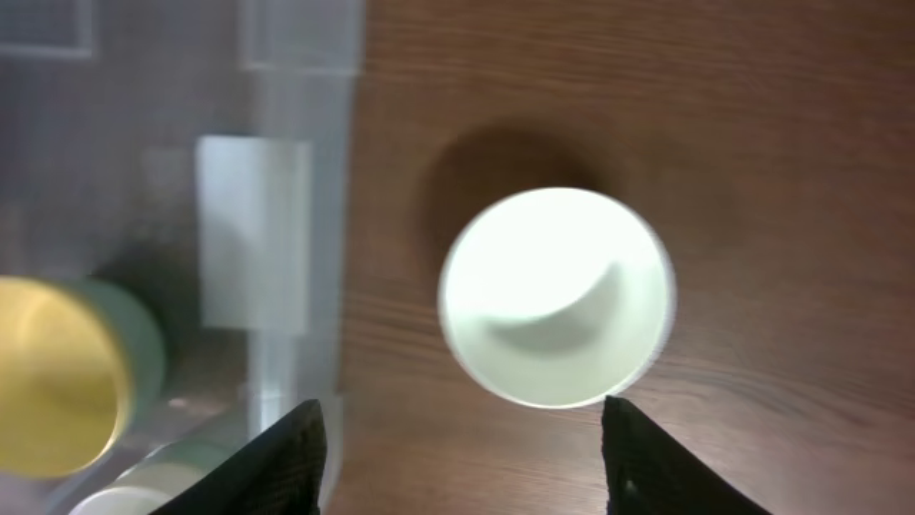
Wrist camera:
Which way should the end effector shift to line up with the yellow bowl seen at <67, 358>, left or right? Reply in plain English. To center on the yellow bowl seen at <67, 358>, the arm must translate left.
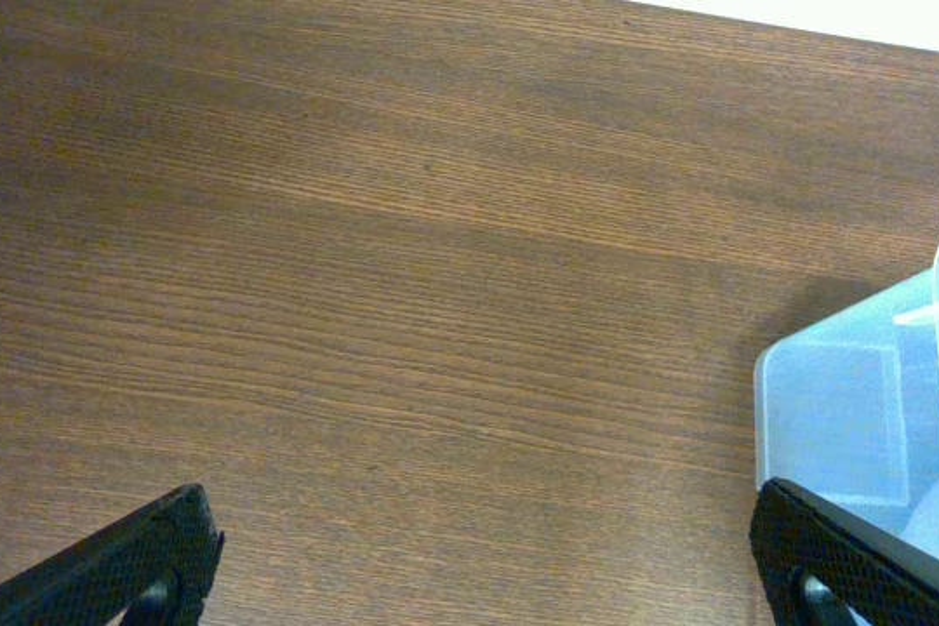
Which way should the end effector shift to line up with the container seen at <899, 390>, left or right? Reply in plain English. To center on the container seen at <899, 390>, the arm must translate right.
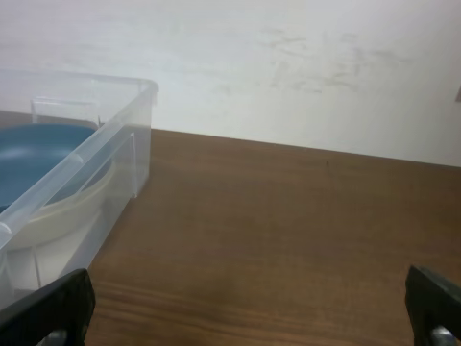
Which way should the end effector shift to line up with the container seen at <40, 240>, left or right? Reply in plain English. To center on the container seen at <40, 240>, the arm must translate left.
